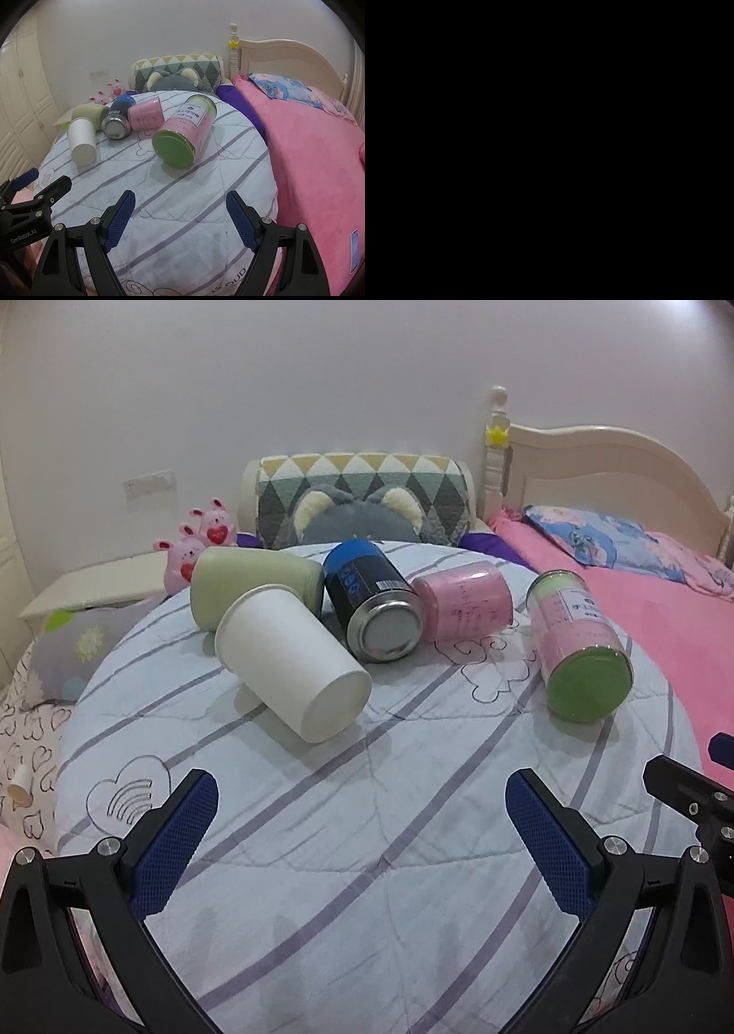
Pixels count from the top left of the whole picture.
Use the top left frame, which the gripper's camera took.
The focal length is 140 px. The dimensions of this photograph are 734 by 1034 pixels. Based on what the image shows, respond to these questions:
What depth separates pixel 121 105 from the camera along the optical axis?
272 mm

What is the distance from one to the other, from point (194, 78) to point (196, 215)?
90.8 cm

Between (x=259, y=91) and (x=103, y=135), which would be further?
(x=259, y=91)

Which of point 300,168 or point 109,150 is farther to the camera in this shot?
point 300,168

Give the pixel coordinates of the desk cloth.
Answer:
(230, 276)

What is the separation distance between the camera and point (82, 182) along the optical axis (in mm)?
199

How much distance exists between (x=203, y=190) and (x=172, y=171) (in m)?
0.054

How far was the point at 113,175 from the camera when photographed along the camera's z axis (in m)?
0.208

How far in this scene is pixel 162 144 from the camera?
0.181m

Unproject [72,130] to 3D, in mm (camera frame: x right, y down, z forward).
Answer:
(-214, -51, 219)

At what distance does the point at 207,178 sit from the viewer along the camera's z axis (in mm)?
185

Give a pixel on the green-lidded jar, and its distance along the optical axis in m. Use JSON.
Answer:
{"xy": [186, 130], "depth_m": 0.171}

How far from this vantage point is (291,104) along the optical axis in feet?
2.128

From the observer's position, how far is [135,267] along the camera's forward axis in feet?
0.359

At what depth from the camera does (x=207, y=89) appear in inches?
35.76

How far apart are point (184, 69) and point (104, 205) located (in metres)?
0.956

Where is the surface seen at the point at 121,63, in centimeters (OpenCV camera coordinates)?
(-54.0, -85.7, 101.4)

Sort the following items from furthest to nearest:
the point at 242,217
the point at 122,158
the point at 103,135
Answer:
the point at 103,135
the point at 122,158
the point at 242,217

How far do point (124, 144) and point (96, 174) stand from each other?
82mm
